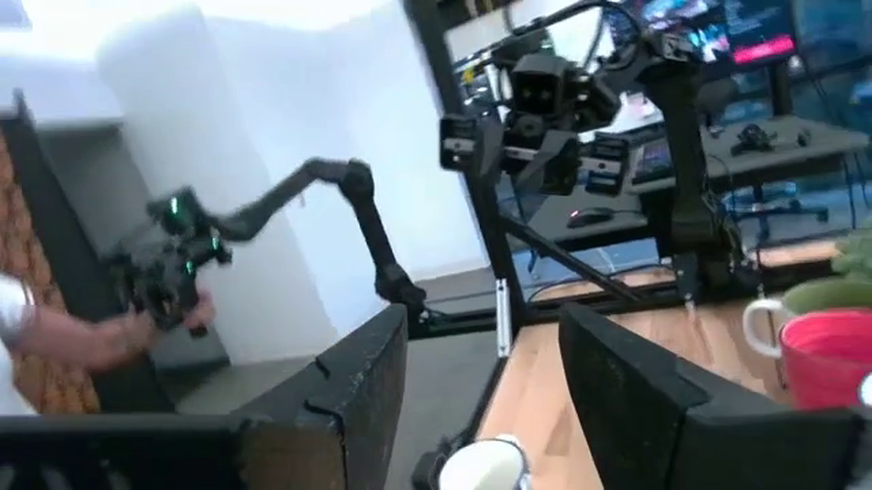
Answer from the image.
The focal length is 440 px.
Please find the distance between the red mug @ [819, 389] and the gripper's fingertips.
Answer: About 38.7 cm.
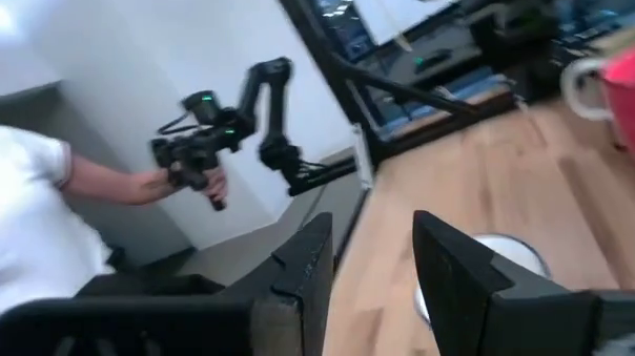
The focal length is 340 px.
Please find the distance between the white handle @ [585, 66] and the gripper's fingertips.
Answer: About 36.3 cm.
